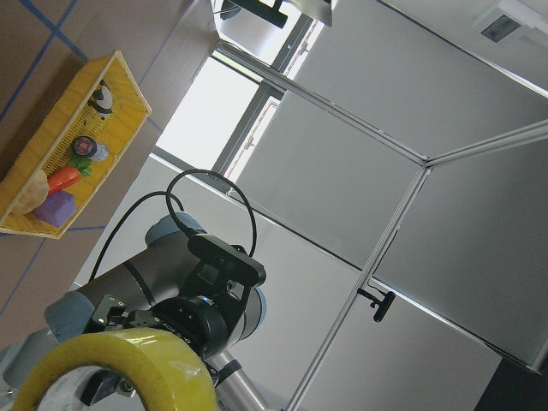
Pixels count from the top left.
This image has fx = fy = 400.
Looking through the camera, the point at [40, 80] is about 26.9 inches away.
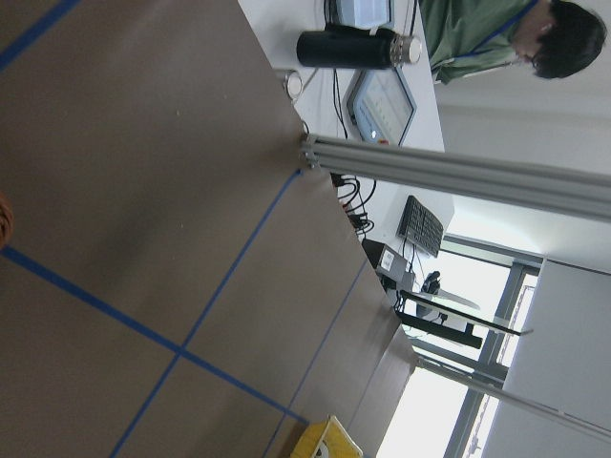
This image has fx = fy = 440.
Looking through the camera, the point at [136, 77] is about 18.4 inches away.
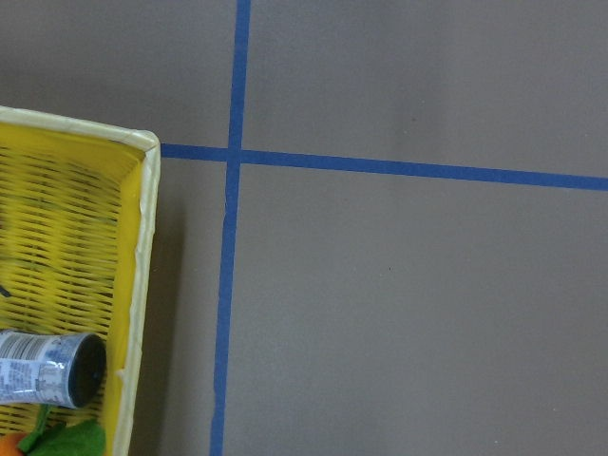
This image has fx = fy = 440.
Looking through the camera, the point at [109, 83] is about 12.5 inches away.
